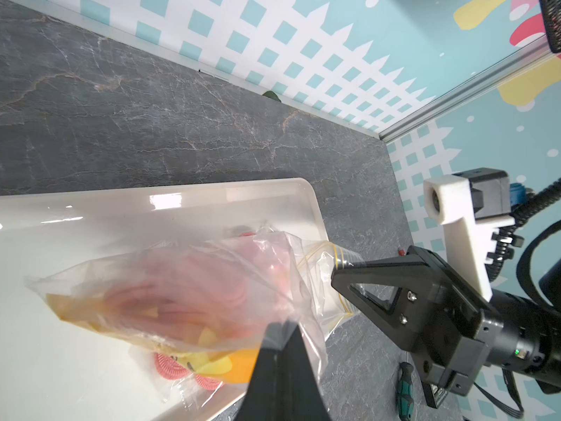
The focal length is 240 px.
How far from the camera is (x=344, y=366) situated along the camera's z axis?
381mm

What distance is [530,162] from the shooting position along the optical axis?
1.654 ft

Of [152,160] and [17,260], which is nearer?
[17,260]

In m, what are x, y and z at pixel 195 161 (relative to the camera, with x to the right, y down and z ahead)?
(-0.114, -0.062, 0.315)

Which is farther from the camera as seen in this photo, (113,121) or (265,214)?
(265,214)

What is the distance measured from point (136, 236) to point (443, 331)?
29.0 cm

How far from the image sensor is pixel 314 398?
0.062 meters

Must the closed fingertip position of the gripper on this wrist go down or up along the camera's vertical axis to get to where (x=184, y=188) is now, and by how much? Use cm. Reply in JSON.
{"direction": "up", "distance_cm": 7.2}

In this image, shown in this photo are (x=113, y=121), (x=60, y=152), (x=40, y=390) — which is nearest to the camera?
(x=40, y=390)

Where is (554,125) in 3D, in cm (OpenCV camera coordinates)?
(56.3, -16.4, 47.7)

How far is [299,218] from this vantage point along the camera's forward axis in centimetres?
40.0

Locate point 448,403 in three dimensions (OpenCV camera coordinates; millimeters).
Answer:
(375, 404, 535)

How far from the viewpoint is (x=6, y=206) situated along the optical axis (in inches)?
7.32

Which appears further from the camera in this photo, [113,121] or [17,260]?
[113,121]

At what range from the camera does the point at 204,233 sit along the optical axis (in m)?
0.292

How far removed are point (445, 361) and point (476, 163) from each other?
0.581 m

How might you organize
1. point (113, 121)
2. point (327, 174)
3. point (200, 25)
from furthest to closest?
point (327, 174), point (200, 25), point (113, 121)

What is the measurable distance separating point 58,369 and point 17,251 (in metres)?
0.096

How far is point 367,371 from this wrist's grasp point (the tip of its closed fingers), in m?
0.406

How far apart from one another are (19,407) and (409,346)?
1.000ft

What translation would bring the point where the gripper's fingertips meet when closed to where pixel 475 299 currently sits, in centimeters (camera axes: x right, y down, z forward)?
(14.2, 1.2, 7.7)

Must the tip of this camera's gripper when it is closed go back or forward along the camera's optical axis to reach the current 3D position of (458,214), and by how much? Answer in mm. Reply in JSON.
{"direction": "forward", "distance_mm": 77}

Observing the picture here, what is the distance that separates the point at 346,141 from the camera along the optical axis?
1.865ft

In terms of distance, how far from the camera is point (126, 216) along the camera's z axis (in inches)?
9.62

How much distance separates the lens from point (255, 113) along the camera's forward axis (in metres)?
0.405

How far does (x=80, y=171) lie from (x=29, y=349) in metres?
0.147

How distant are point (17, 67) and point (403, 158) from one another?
0.799 meters
